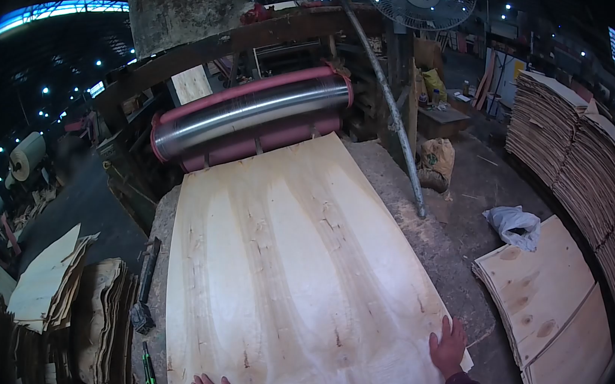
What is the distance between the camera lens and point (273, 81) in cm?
117.8

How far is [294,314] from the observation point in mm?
596

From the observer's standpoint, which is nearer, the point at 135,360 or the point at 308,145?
the point at 135,360

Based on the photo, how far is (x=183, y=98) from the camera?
390.2cm

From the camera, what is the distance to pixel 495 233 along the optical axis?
1618mm

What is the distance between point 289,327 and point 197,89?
4.883 meters

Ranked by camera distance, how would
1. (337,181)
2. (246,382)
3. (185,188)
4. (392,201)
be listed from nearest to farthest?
(246,382)
(392,201)
(337,181)
(185,188)

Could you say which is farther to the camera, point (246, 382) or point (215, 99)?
point (215, 99)

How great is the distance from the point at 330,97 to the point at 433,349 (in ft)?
3.987

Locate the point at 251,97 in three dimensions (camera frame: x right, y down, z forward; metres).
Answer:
(-0.294, -0.497, 1.113)

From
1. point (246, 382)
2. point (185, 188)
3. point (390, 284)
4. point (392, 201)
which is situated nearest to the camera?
point (246, 382)

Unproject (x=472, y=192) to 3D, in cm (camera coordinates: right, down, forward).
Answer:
(176.3, -0.4, 201.8)

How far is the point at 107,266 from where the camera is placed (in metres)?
0.979

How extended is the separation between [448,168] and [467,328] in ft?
5.355

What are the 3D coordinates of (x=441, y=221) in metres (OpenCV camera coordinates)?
(0.807, 0.170, 1.214)

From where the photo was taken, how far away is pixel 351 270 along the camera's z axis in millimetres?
675

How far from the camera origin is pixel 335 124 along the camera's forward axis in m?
1.491

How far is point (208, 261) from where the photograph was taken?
0.773m

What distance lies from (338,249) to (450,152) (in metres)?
1.609

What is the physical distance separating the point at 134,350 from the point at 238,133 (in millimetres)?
1178

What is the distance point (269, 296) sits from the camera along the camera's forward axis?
2.115ft

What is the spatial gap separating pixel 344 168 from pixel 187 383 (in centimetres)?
103.6

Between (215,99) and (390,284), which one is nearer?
(390,284)
